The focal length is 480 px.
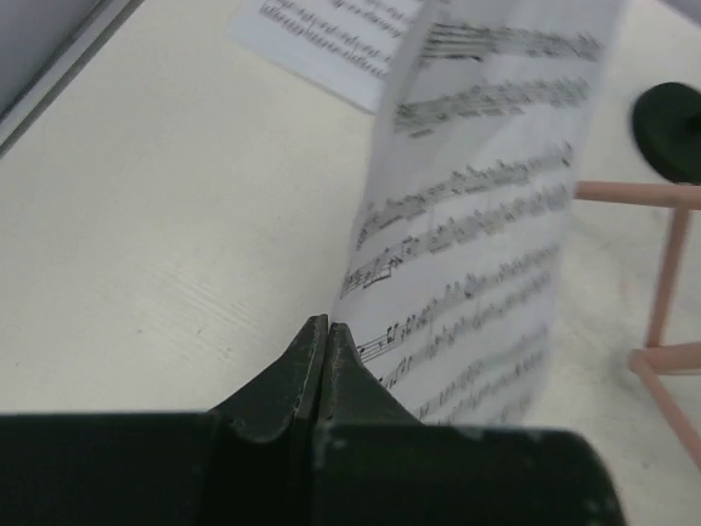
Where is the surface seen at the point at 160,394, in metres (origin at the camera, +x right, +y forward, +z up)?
(-0.123, 0.304, -0.085)

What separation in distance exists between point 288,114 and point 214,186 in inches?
3.32

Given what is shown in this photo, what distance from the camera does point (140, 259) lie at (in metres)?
0.324

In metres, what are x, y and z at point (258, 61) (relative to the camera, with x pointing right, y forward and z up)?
(-0.074, 0.386, 0.162)

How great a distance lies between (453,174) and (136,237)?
0.246 metres

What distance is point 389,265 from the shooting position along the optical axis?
157mm

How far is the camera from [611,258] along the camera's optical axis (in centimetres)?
41.3

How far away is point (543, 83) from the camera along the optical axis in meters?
0.169

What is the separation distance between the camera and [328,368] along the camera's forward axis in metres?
0.101

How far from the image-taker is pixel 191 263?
331 millimetres

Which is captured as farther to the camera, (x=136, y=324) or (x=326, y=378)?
(x=136, y=324)

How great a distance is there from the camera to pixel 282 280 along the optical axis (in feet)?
1.121

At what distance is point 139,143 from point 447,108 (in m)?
0.268

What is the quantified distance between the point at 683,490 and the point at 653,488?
1.10 inches

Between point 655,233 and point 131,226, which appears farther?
point 655,233

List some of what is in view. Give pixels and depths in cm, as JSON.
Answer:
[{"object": "tripod legs", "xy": [670, 271], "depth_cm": 32.1}, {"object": "white sheet-music page", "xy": [481, 222], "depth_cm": 17.7}]

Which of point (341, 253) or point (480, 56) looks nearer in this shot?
point (480, 56)

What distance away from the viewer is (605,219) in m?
0.422
